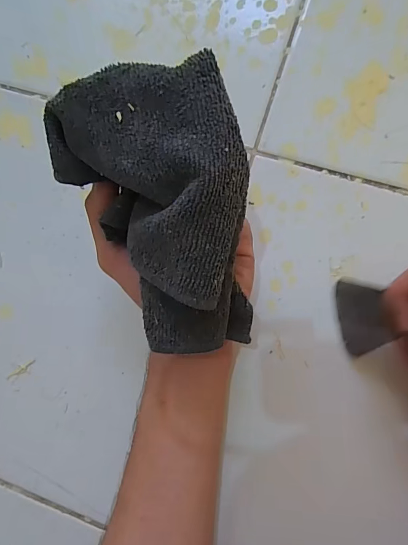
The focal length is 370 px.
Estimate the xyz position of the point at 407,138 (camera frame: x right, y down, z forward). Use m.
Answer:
(0.148, -0.098, 0.267)

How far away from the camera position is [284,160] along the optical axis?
0.278 meters

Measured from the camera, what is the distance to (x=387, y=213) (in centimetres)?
26.4

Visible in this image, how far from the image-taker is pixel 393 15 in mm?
277

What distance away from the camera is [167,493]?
0.220 meters

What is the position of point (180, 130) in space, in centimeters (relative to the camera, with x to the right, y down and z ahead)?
(-1.0, -6.1, 15.7)

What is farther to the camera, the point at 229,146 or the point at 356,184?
the point at 356,184

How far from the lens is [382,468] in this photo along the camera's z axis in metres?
0.254

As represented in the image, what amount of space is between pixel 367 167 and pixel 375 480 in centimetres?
22.3

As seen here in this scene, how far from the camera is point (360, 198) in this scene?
0.884 feet

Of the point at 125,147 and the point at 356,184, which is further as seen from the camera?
the point at 356,184

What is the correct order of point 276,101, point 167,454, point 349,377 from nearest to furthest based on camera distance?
point 167,454 → point 349,377 → point 276,101

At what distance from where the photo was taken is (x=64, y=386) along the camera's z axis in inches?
11.08

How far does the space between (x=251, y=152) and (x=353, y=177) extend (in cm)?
7.8

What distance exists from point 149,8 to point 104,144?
21.1 cm

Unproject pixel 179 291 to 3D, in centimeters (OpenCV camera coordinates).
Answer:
(-1.2, 0.9, 17.2)

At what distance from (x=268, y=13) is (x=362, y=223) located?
18.3 cm

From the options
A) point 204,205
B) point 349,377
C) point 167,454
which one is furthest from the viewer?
point 349,377

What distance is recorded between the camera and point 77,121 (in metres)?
0.169

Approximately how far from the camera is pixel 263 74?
28.7 centimetres

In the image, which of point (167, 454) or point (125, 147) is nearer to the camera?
point (125, 147)

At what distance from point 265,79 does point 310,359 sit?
0.712 ft

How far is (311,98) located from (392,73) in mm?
62
